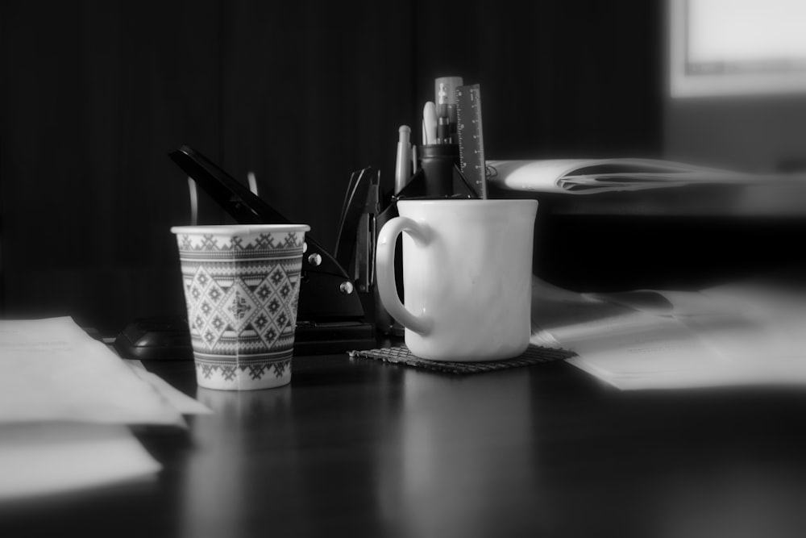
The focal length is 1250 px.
(1) The white ceramic mug near <461, 276> — how wide is it in reality in inches?
Solution: 3.6
(2) What is the distance between the camera and the dark coaster near <464, 366> in inches?
Solution: 28.5
(3) Need the patterned paper cup near <242, 302>'s length. Measure in inches.
Solution: 3.5
(4) From where the camera stands, is the patterned paper cup near <242, 302> or the plastic ruler near <471, 137> closer?
Solution: patterned paper cup
